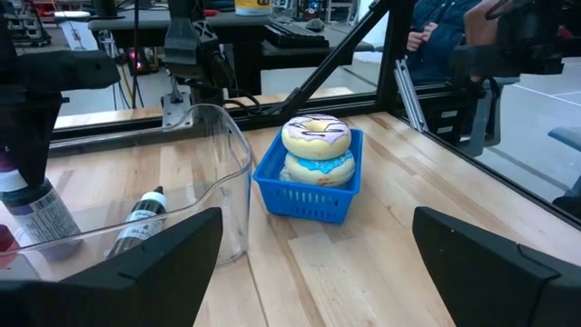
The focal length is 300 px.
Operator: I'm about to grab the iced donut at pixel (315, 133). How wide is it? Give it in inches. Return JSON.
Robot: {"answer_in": 3.1}
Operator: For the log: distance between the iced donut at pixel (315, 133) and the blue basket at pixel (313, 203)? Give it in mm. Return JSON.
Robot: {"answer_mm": 78}
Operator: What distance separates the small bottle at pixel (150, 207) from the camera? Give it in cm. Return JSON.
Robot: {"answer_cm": 30.1}
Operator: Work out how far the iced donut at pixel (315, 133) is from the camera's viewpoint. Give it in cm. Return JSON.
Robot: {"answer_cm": 33.0}
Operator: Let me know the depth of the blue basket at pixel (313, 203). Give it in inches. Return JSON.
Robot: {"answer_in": 12.5}
